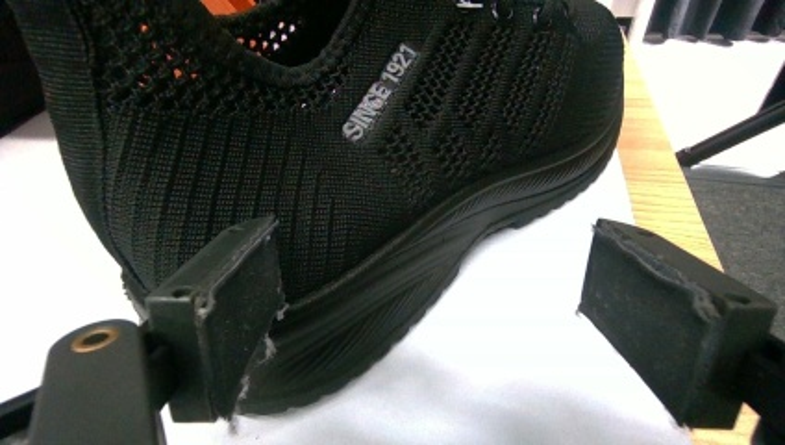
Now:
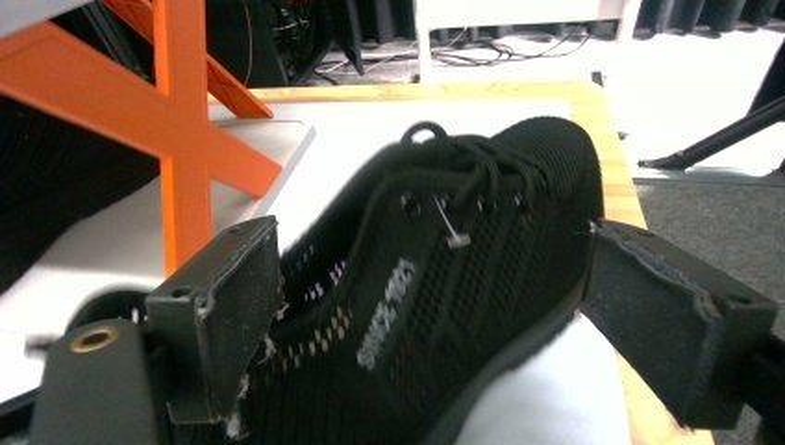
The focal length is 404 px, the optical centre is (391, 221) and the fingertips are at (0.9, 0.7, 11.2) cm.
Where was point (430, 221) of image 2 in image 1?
[437, 10]
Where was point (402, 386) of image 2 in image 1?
[394, 166]
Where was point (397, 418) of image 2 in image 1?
[386, 196]
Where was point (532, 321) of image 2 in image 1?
[544, 155]
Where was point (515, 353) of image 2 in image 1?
[522, 194]
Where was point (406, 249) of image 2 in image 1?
[408, 30]
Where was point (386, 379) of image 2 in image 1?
[374, 153]
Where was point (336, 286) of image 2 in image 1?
[326, 48]
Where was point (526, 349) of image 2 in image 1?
[534, 202]
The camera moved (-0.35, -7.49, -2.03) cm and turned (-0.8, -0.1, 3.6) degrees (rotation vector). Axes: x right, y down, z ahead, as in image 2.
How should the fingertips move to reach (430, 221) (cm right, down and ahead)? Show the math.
In image 1: (437, 10)
Lens distortion: small
With the camera's turn undone = (437, 10) rotated by (0.8, 0.1, -3.6) degrees = (424, 0)
Shift in y = 0 - 221 = -221 px
Pixels from centre = 0 - 221 = -221 px
Depth = (focal length * move down - pixels from centre * move ahead) / shift = (404 * (-7.49) - (-221) * (-2.03)) / (-221) = (-3025.96 - 448.63) / (-221) = -3474.59 / (-221) = 15.7 cm
Right of the camera = (x - centre x) * depth / focal length = (430 - 391) * 15.7 / 404 = 1.5 cm
Down from the camera = (y - centre y) * depth / focal length = (221 - 221) * 15.7 / 404 = 0.0 cm
From the fingertips = (right, down, depth) - fingertips = (1.5, 0.0, 15.7) - (0.9, 0.7, 11.2) = (0.6, -0.7, 4.5) cm
Would the fingertips close on that exact spot? no
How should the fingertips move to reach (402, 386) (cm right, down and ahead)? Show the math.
In image 1: (394, 166)
Lens distortion: small
With the camera's turn undone = (394, 166) rotated by (0.8, 0.1, -3.6) degrees = (391, 160)
Shift in y = 160 - 386 = -226 px
Pixels from centre = 160 - 221 = -61 px
Depth = (focal length * move down - pixels from centre * move ahead) / shift = (404 * (-7.49) - (-61) * (-2.03)) / (-226) = (-3025.96 - 123.83) / (-226) = -3149.79 / (-226) = 13.9 cm
Right of the camera = (x - centre x) * depth / focal length = (402 - 391) * 13.9 / 404 = 0.4 cm
Down from the camera = (y - centre y) * depth / focal length = (386 - 221) * 13.9 / 404 = 5.7 cm
From the fingertips = (right, down, depth) - fingertips = (0.4, 5.7, 13.9) - (0.9, 0.7, 11.2) = (-0.5, 5.0, 2.7) cm
Would the fingertips close on that exact spot? no
